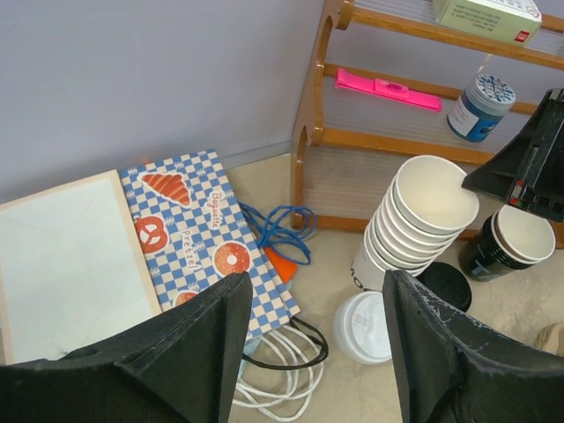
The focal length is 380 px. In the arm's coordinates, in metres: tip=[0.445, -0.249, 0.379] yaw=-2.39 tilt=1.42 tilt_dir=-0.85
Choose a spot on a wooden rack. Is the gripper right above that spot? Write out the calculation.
Wooden rack: pixel (382, 143)
Going straight down, the gripper lands at: (253, 401)
Gap right in the image ≈ 0.114 m
Gap up in the image ≈ 0.280 m
Image right, in the arm's axes = (cos(yaw), sin(yaw)) = (cos(-2.39), sin(-2.39)) = (-0.731, -0.683)
Image up, in the arm's axes = (-sin(yaw), cos(yaw)) = (0.683, -0.731)
Move = gap right × image right + gap up × image up = 0.114 × (-0.731, -0.683) + 0.280 × (0.683, -0.731) = (0.108, -0.283) m
Goal = tip + move = (0.445, -0.249) + (0.108, -0.283) = (0.553, -0.532) m
Length of the move = √(0.108² + (-0.283)²) = 0.303 m
Lined up (within 0.02 m)? 0.303 ≥ 0.02, so no
